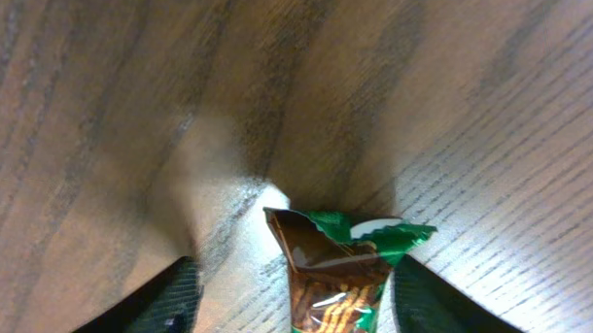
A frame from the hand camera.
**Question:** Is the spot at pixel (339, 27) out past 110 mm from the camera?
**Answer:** no

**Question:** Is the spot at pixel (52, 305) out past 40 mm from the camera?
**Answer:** yes

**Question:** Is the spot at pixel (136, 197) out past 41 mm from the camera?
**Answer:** yes

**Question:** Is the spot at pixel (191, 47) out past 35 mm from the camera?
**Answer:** yes

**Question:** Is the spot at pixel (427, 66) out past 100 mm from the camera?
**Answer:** no

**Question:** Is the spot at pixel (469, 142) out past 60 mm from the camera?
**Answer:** yes

